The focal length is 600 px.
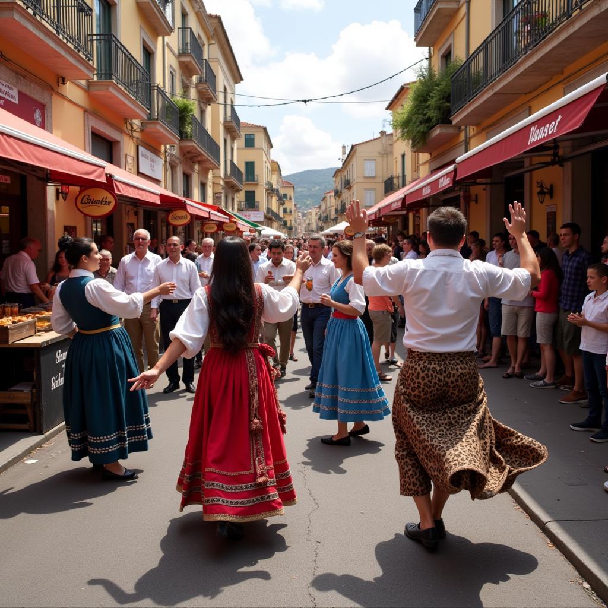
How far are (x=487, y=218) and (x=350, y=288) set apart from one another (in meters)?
9.67

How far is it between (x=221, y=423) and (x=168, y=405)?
3.79 m

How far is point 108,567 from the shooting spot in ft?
11.3

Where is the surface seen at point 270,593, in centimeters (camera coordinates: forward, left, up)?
(317, 18, -153)

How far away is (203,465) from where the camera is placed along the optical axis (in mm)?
3754

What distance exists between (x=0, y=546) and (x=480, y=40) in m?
15.0

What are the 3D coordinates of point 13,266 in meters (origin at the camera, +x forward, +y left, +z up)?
(8.66, 4.21, 0.55)

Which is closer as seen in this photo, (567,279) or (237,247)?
(237,247)

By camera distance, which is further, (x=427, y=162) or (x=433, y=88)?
(x=427, y=162)

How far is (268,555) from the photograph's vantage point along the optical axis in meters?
3.60

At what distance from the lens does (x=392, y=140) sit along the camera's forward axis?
53719mm

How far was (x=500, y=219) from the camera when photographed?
14.5 meters

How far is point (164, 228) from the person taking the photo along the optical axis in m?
21.4

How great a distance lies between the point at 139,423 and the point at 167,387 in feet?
9.76

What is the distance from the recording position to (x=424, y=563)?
11.4 ft

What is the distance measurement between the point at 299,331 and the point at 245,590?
11372 millimetres

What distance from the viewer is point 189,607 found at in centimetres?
303

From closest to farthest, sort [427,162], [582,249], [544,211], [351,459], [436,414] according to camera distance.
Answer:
[436,414] → [351,459] → [582,249] → [544,211] → [427,162]

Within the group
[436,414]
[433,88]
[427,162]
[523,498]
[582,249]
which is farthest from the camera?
[427,162]

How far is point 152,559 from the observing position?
354cm

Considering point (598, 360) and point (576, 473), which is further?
point (598, 360)

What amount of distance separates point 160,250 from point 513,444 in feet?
49.8

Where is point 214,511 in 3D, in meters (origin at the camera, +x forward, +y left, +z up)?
(3.57, 0.53, -1.24)
